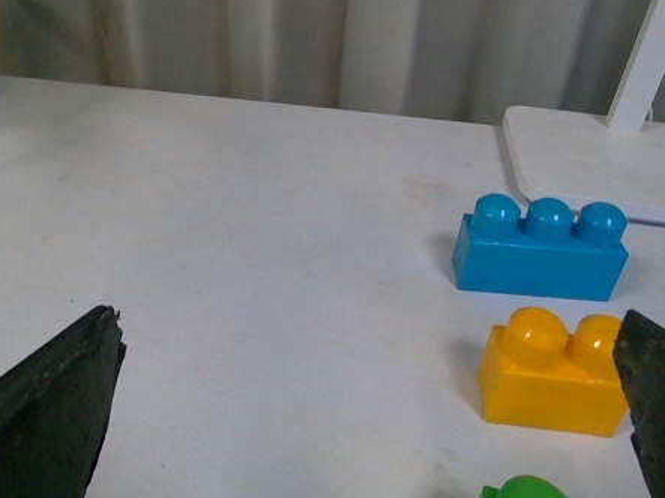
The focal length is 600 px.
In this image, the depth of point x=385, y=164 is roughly 0.510 m.
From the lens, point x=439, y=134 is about 0.567 m away.
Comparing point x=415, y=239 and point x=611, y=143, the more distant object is point x=611, y=143.
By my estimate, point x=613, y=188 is 0.467 m from the camera.
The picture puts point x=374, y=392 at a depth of 0.311 m.
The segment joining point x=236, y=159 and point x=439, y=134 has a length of 0.198 m.
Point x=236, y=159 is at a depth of 0.496 m.
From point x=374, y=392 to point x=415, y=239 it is 0.143 m.
